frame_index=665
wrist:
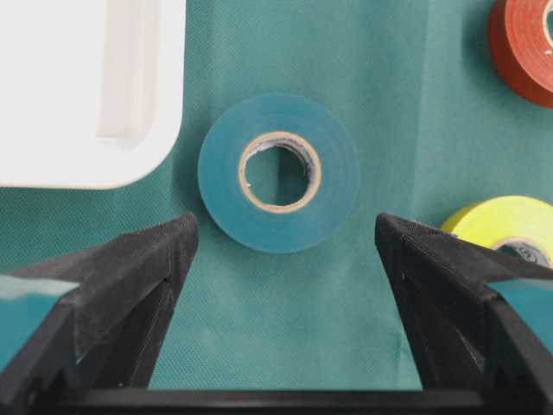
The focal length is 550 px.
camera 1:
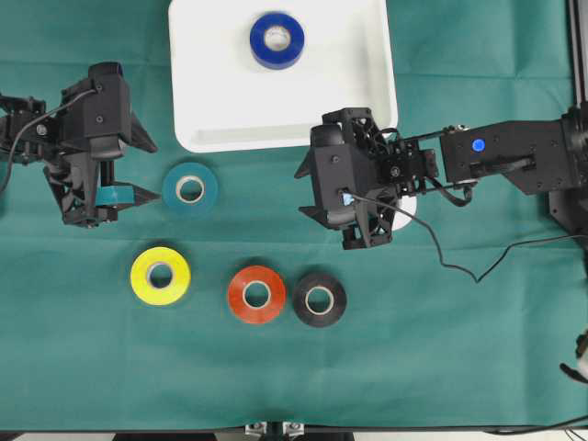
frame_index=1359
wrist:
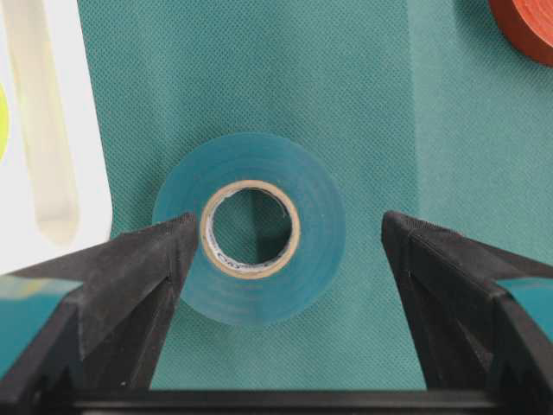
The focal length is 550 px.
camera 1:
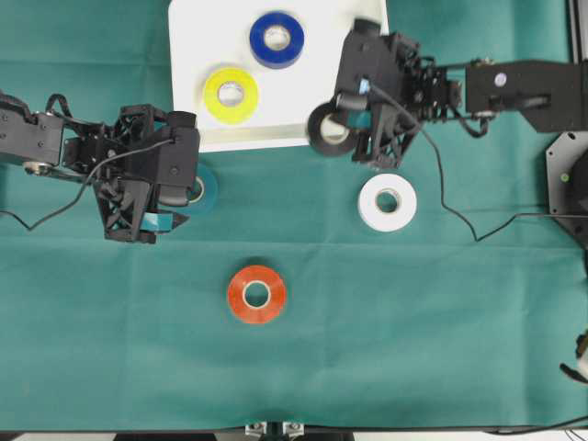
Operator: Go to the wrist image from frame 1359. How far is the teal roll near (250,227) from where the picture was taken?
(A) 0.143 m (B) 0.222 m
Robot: B
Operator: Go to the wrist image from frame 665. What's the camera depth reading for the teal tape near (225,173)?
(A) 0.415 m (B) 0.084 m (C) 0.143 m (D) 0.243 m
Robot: D
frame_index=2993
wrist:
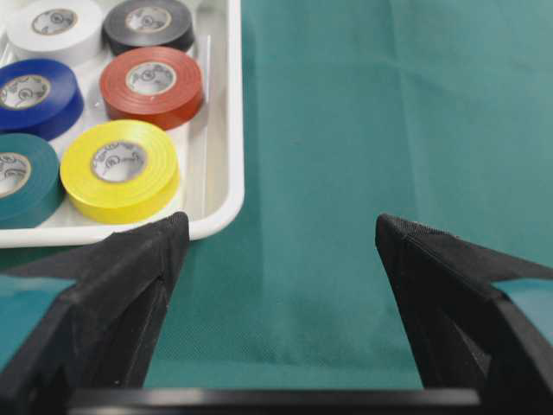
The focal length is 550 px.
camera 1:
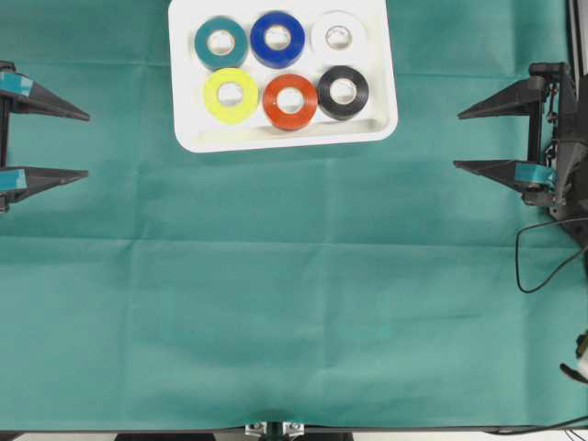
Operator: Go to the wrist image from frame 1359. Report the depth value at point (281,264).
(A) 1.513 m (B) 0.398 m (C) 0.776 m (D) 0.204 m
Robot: D
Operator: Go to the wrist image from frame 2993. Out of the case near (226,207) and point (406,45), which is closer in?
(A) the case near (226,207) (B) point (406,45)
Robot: A
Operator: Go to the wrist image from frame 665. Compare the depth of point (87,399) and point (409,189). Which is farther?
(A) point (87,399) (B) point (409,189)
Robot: B
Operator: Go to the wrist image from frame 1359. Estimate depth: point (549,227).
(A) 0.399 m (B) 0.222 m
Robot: B
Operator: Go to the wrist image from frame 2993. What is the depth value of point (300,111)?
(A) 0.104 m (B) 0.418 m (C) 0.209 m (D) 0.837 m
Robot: B
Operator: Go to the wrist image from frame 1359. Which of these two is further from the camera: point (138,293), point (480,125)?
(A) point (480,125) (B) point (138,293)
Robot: A
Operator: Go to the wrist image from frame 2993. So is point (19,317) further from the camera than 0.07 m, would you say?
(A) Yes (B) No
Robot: A
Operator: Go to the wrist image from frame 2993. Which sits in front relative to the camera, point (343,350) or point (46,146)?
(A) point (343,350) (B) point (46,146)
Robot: A
